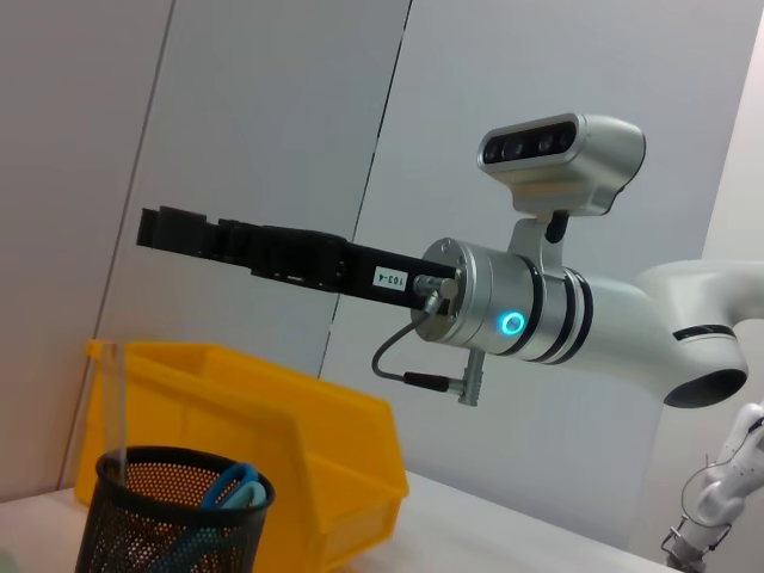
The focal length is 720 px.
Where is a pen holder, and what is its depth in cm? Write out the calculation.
Pixel: (147, 525)
Opposite edges: (90, 509), (266, 509)
Span in pixels = 266 - 90 = 176 px
Actual span: about 7.6 cm
Distance from the camera = focal length * actual span / span in pixels = 720 * 7.6 / 176 = 31.1 cm
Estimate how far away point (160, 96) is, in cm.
55.8
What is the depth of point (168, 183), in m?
0.59
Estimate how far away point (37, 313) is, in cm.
50.4
